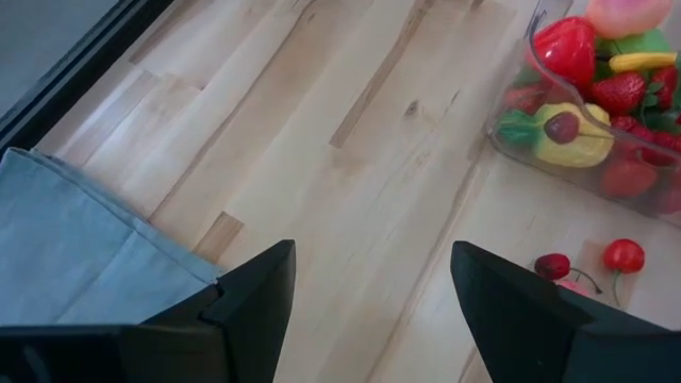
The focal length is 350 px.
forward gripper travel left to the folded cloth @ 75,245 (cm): 14.1
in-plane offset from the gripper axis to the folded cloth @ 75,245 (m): left 0.222, then down 0.073
